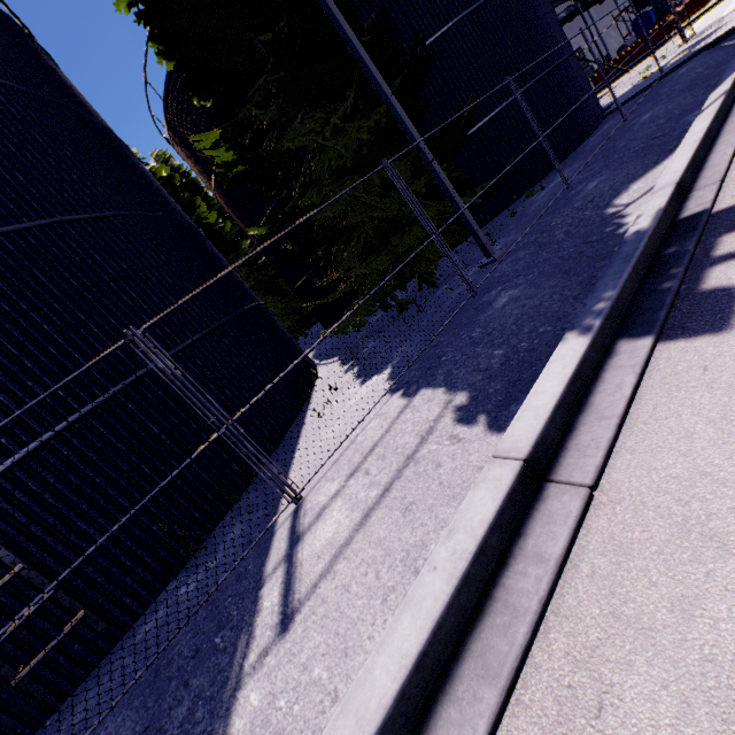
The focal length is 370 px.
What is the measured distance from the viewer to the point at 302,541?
4438 millimetres

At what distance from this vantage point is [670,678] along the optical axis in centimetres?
160

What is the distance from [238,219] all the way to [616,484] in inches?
810

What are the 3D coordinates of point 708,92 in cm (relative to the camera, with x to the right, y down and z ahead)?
(880, -710, 949)

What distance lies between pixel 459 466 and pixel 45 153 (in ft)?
32.1

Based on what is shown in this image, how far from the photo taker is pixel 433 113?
12945mm

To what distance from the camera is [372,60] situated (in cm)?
807

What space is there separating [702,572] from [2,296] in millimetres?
8610

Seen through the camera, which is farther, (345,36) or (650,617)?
(345,36)

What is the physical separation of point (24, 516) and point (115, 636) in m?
2.21

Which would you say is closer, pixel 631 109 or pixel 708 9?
pixel 631 109

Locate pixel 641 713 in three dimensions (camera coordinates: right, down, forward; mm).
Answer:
(1175, 1486, 1577)

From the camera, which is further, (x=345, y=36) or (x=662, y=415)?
(x=345, y=36)

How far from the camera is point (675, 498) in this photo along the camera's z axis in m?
2.16

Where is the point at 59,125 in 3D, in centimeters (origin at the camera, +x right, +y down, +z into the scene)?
(-681, -534, 812)

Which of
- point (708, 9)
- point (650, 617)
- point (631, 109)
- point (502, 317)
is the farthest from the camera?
point (708, 9)

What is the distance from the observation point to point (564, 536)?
92.2 inches

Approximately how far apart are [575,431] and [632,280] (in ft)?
7.15

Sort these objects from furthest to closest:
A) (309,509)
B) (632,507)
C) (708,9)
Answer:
(708,9) → (309,509) → (632,507)

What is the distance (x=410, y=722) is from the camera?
2.05 m

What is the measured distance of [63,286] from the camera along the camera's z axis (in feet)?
21.1

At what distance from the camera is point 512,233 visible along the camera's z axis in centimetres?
990

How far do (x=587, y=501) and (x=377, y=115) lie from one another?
33.7ft
